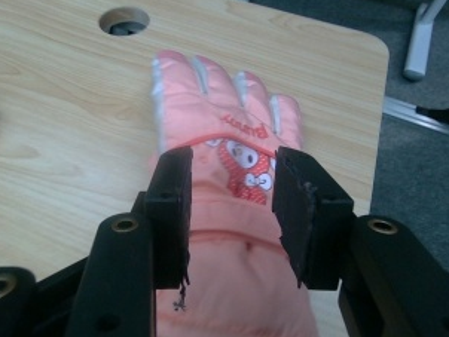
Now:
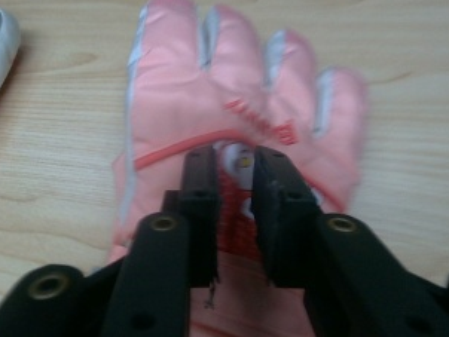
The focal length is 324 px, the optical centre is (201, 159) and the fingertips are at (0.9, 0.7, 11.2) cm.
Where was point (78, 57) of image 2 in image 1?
[23, 150]
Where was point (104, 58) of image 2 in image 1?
[44, 158]
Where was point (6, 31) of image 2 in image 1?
out of view
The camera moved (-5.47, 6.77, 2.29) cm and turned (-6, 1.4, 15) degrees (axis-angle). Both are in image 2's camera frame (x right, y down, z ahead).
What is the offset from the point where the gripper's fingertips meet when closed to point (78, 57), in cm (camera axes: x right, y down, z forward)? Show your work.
Match in image 1: (23, 150)
Lens distortion: small
With the camera's turn undone = (23, 150) rotated by (6, -1.4, -15) degrees = (12, 164)
Shift in y = 164 - 57 = 107 px
Pixels from centre = 164 - 159 = 5 px
Depth = (focal length * move down - pixels from centre * move ahead) / shift = (324 * 6.77 - 5 * 2.29) / 107 = (2193.48 - 11.45) / 107 = 2182.03 / 107 = 20.4 cm
Right of the camera = (x - centre x) * depth / focal length = (78 - 201) * 20.4 / 324 = -7.7 cm
Down from the camera = (y - centre y) * depth / focal length = (57 - 159) * 20.4 / 324 = -6.4 cm
From the fingertips = (right, down, depth) - fingertips = (-7.7, -6.4, 20.4) - (0.9, 0.7, 11.2) = (-8.6, -7.1, 9.2) cm
Would the fingertips close on that exact spot? no
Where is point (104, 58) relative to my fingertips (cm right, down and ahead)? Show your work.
Match in image 1: (44, 158)
Lens distortion: small
With the camera's turn undone = (44, 158) rotated by (6, -1.4, -15) degrees = (35, 166)
Shift in y = 166 - 58 = 108 px
Pixels from centre = 166 - 159 = 7 px
Depth = (focal length * move down - pixels from centre * move ahead) / shift = (324 * 6.77 - 7 * 2.29) / 108 = (2193.48 - 16.03) / 108 = 2177.45 / 108 = 20.2 cm
Right of the camera = (x - centre x) * depth / focal length = (104 - 201) * 20.2 / 324 = -6.0 cm
Down from the camera = (y - centre y) * depth / focal length = (58 - 159) * 20.2 / 324 = -6.3 cm
From the fingertips = (right, down, depth) - fingertips = (-6.0, -6.3, 20.2) - (0.9, 0.7, 11.2) = (-6.9, -7.0, 9.0) cm
Would the fingertips close on that exact spot? no
